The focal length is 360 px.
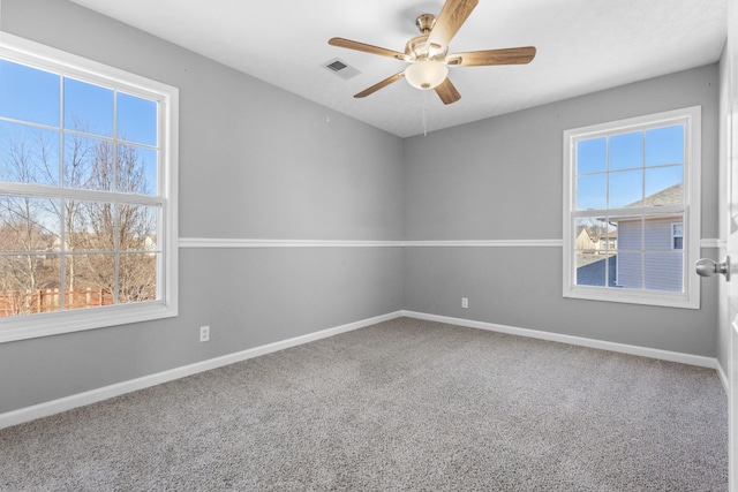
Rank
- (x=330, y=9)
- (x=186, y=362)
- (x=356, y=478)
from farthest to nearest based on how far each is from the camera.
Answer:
(x=186, y=362) → (x=330, y=9) → (x=356, y=478)

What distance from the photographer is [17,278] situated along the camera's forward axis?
6.75 feet

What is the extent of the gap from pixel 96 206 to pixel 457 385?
2.74m

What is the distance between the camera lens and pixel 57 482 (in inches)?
59.7

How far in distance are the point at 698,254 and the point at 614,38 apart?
6.14 ft

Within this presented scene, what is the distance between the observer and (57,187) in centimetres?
216

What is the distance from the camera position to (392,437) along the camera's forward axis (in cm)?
186

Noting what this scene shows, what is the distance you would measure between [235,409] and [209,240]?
1329 mm

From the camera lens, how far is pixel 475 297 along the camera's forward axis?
425cm

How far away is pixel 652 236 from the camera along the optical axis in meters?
3.24

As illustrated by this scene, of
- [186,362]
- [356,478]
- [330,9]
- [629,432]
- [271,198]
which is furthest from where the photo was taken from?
[271,198]

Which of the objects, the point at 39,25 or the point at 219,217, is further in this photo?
the point at 219,217

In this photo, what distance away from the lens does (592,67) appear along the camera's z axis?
2955 millimetres

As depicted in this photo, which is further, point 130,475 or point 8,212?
point 8,212

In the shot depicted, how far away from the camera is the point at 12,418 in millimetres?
1967

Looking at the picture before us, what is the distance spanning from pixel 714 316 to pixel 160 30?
4731 millimetres

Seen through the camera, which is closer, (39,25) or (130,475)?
(130,475)

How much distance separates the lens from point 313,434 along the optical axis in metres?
1.88

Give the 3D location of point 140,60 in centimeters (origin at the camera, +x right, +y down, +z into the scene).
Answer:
(-159, -129, 247)

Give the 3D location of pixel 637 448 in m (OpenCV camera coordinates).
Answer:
(1.33, 1.01, 1.77)

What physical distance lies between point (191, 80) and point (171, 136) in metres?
0.50

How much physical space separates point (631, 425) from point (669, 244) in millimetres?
1952

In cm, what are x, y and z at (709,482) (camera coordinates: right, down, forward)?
(145, 101, 152)
